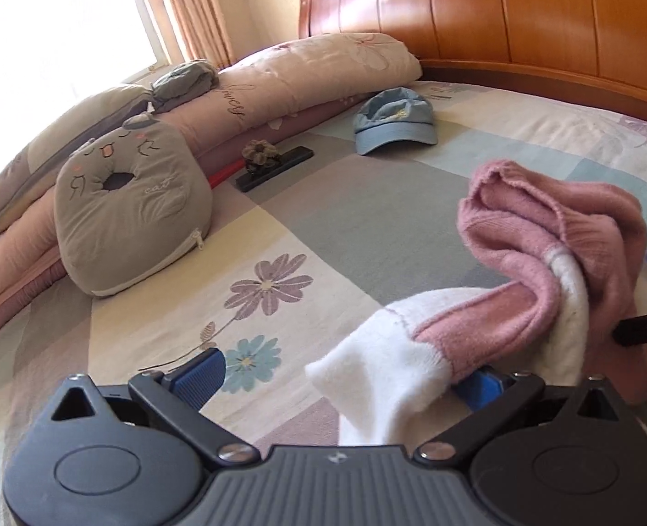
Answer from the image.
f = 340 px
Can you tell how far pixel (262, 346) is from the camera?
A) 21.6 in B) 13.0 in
B)
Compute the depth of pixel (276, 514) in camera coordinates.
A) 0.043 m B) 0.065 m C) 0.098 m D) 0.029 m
A)
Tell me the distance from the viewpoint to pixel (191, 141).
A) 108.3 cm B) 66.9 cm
B)
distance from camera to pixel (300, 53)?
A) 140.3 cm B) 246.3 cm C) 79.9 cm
C)
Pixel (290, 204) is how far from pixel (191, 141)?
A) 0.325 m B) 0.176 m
A)
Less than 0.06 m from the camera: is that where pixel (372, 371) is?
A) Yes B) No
B)
